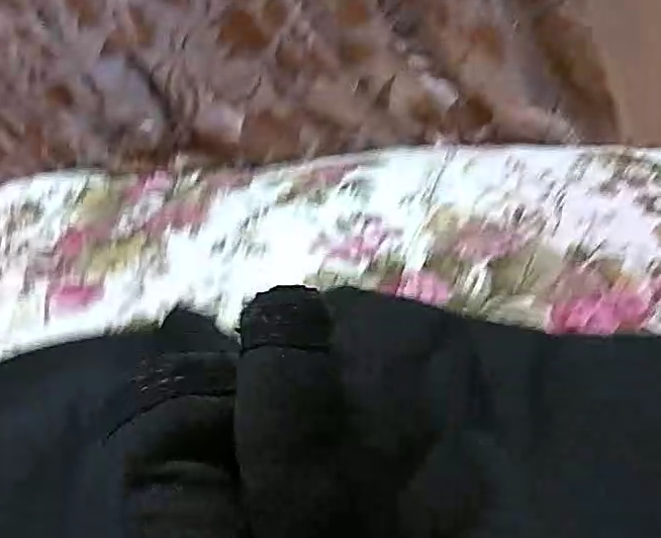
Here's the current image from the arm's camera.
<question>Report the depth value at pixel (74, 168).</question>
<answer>669 mm</answer>
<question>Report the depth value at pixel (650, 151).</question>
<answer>441 mm</answer>
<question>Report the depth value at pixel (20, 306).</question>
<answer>457 mm</answer>
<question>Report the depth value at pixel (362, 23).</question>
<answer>504 mm</answer>
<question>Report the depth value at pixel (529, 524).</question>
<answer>176 mm</answer>
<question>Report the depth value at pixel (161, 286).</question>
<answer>410 mm</answer>
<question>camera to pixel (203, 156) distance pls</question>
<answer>618 mm</answer>
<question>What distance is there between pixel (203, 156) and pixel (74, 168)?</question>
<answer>170 mm</answer>
